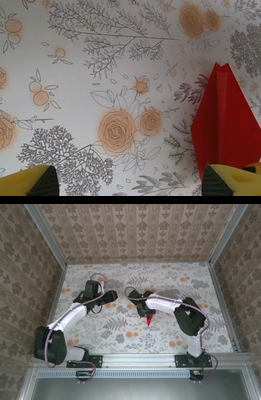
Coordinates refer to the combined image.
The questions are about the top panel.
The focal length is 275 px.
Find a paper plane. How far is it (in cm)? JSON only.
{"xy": [226, 126], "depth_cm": 31.1}
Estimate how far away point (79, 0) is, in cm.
25.5
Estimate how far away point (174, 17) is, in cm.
32.5
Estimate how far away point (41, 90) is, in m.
0.223
